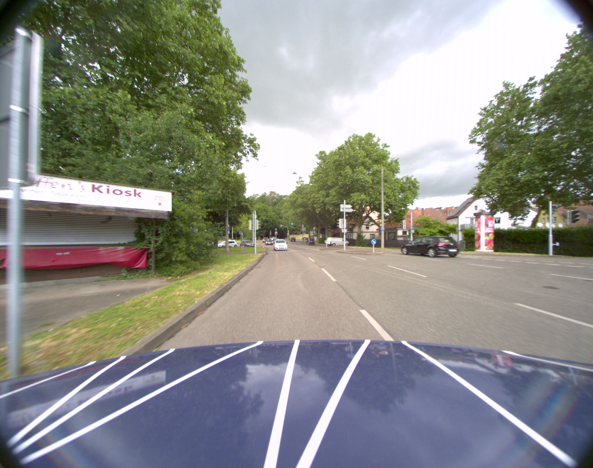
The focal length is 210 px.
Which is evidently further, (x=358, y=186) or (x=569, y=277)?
(x=358, y=186)

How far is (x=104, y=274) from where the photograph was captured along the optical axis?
663 cm

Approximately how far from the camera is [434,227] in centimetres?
2751

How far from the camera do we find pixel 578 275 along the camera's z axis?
24.0ft

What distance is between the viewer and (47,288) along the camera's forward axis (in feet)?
19.3

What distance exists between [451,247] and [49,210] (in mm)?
17624

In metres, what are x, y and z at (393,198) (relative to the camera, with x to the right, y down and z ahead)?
(14.03, -5.49, 30.56)

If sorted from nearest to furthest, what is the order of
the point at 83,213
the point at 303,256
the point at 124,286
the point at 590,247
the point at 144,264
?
the point at 83,213
the point at 124,286
the point at 144,264
the point at 303,256
the point at 590,247

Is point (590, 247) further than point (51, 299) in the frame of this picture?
Yes

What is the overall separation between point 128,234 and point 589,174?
30908mm

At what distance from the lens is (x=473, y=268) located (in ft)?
31.2

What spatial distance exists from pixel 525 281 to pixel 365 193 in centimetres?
2464

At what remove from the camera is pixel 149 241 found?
21.9 ft

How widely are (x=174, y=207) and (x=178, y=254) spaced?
1740mm

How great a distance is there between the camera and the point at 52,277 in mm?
5922

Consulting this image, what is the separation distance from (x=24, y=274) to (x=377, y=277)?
1040cm

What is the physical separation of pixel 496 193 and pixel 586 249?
16876mm

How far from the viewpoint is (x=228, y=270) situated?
32.0 ft

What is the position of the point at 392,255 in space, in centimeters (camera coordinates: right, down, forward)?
(738, 149, 1625)

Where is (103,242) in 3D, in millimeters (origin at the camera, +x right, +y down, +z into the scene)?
(-6197, 197, 6651)

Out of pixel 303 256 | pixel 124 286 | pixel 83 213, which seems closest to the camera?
pixel 83 213

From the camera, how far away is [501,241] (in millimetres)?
28396
